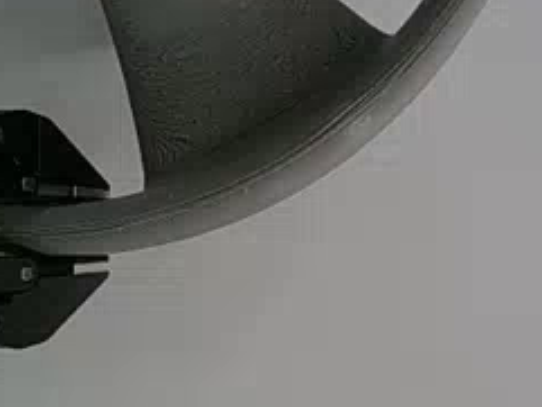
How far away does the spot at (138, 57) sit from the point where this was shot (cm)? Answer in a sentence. The distance from the camera to the spot at (138, 57) is 14 centimeters.
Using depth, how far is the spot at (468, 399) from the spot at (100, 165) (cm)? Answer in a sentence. Between the spot at (468, 399) and the spot at (100, 165), the distance is 24 centimeters.
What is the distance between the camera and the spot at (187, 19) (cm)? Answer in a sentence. From where the picture was taken, the spot at (187, 19) is about 14 centimeters away.
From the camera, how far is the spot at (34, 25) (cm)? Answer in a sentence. By my estimate, the spot at (34, 25) is 30 centimeters from the camera.
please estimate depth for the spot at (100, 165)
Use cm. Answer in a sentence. The distance between the lens and the spot at (100, 165) is 28 centimeters.
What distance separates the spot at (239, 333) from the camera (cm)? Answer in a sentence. The distance between the camera and the spot at (239, 333) comes out to 26 centimeters.
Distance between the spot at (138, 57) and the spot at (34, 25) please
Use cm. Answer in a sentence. The Euclidean distance from the spot at (138, 57) to the spot at (34, 25) measures 19 centimeters.
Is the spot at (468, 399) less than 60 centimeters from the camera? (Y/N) Y
